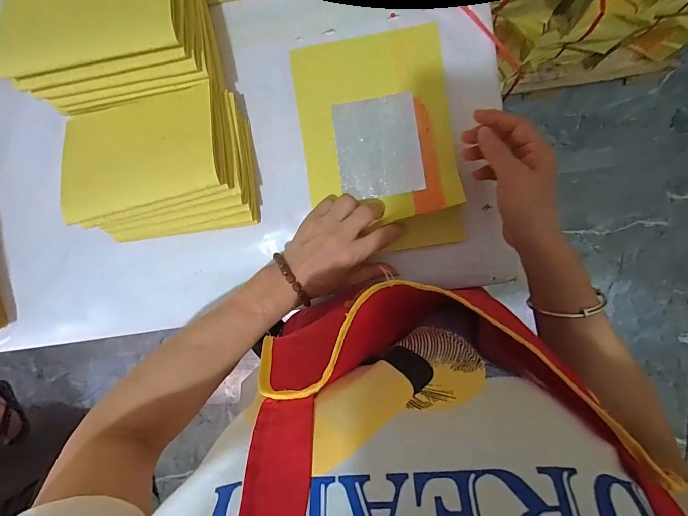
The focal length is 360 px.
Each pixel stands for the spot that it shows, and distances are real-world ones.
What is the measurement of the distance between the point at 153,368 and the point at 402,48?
393mm

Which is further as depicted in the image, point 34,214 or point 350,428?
point 34,214

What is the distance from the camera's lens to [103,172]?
342 millimetres

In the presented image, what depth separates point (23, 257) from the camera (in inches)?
16.76

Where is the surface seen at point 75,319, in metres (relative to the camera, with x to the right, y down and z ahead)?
(-0.322, 0.074, 0.431)

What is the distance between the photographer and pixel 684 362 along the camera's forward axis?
1.28 metres

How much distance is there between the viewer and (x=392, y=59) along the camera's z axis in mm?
376

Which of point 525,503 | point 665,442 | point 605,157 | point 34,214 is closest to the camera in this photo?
point 525,503

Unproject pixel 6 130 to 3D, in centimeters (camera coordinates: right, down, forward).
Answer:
(-39.7, -15.0, 42.2)

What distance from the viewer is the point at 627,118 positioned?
1210mm

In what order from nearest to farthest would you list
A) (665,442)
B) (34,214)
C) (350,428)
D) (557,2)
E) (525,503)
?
1. (525,503)
2. (350,428)
3. (665,442)
4. (34,214)
5. (557,2)

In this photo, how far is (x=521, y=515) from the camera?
0.12 m

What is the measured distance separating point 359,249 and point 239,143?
0.567 ft

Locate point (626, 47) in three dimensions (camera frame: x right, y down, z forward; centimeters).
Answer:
(83.3, -62.3, 106.0)

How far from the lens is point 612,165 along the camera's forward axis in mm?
1169

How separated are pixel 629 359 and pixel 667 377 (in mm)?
1446

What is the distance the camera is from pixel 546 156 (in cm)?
29.8

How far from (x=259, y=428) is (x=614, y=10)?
3.658 ft

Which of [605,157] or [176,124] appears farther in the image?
[605,157]

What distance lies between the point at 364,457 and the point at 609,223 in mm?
1432

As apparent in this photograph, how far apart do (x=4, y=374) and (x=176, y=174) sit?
1686 mm

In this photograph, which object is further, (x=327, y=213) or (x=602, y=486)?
(x=327, y=213)

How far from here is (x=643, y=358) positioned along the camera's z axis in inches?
50.20
